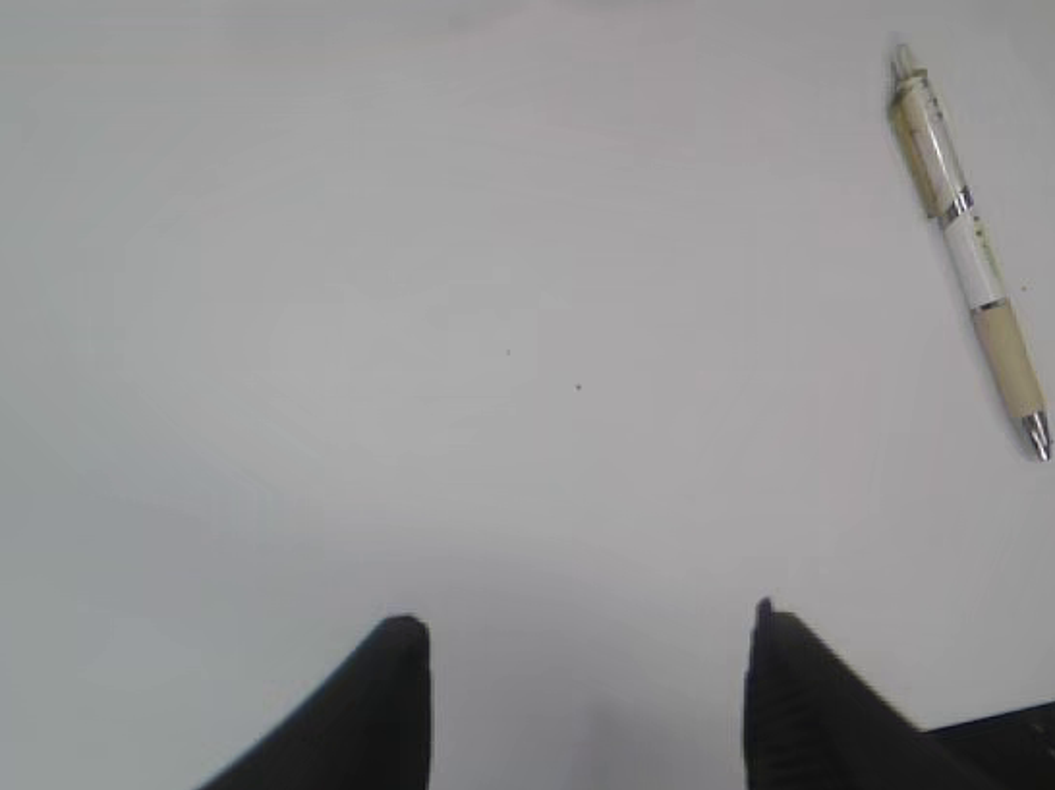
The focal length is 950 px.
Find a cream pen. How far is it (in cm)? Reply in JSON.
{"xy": [969, 252], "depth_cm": 32.0}
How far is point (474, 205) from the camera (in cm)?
31.5
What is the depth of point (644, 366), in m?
0.315
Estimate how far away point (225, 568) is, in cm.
29.8
